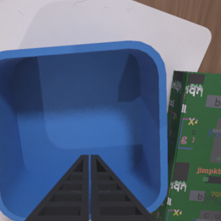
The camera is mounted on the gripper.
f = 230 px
1. Can you tell me how I should move the hand, sideways, vertically and forward or back, to get to the bin at column 73, row 119? (in cm) No need to be exact. Tell me briefly.
About 1 centimeter left, 1 centimeter up and 6 centimeters forward.
